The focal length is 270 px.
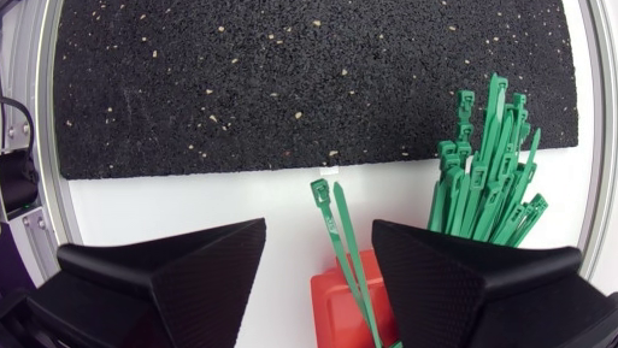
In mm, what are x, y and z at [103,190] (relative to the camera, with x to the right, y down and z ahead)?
(-201, 21, 211)

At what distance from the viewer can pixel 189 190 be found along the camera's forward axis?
0.701 ft

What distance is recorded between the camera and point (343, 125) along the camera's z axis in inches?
7.79

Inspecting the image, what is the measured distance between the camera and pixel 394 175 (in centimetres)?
21.6

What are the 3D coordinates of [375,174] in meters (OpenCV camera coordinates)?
(0.053, 0.000, 0.216)

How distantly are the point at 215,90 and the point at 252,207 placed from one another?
0.317ft

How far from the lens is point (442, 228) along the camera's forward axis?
0.455 ft

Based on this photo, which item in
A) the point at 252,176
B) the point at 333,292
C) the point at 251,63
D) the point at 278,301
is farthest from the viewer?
the point at 278,301

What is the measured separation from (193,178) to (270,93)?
94 mm

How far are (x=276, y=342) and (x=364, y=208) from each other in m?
0.175

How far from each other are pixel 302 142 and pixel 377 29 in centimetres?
10.5

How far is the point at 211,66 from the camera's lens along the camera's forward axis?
185 millimetres

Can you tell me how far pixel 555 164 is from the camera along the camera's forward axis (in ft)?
0.741

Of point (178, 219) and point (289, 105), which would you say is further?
point (178, 219)

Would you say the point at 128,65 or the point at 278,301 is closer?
the point at 128,65

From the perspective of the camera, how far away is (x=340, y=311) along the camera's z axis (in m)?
0.241

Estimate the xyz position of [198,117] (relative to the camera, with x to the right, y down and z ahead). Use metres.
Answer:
(-0.084, -0.042, 0.193)

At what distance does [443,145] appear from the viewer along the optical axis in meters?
0.120

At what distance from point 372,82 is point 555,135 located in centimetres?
22.4

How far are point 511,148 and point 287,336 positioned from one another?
0.860ft

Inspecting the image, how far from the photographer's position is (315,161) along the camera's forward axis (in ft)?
0.665

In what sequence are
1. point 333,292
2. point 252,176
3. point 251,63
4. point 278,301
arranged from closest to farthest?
point 333,292
point 251,63
point 252,176
point 278,301
